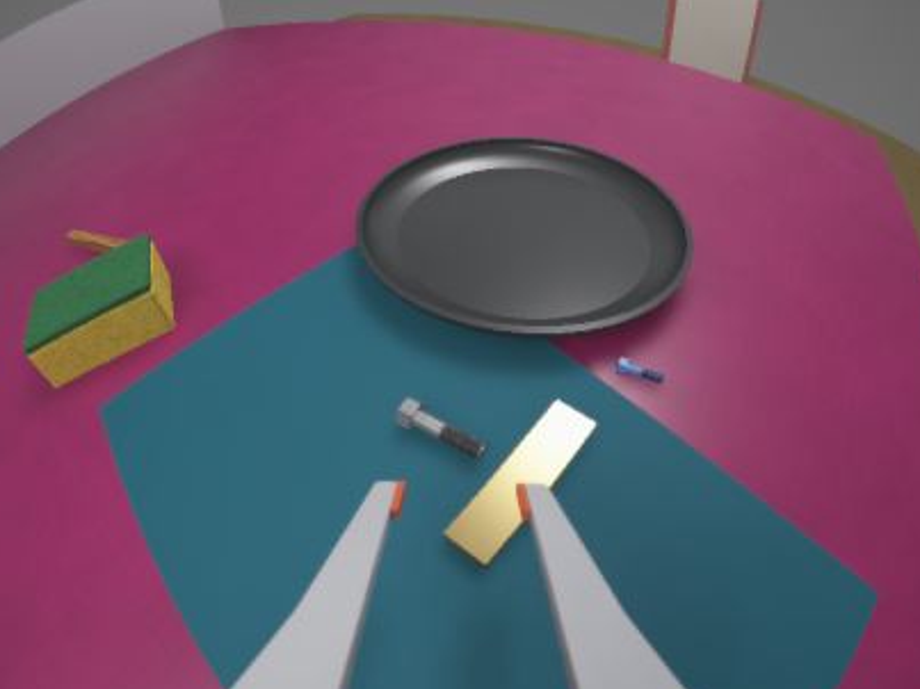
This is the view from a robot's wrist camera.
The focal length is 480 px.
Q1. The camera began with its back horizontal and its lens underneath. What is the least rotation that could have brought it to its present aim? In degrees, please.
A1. 41

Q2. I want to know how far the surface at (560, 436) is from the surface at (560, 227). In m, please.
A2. 0.162

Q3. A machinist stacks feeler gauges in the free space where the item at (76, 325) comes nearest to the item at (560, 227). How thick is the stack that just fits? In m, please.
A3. 0.127

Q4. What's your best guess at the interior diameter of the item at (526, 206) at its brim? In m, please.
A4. 0.211

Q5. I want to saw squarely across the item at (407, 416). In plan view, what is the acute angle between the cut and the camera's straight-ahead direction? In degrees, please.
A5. 32

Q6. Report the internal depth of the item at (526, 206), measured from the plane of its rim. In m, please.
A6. 0.016

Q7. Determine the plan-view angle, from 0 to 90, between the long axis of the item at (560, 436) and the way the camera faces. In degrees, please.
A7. 42

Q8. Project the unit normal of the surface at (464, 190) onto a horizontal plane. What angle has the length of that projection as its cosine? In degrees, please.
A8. 90

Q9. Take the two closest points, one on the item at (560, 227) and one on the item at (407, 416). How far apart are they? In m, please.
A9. 0.044

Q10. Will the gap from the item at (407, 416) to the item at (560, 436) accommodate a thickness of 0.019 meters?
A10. no

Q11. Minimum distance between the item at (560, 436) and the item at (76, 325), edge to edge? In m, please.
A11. 0.211

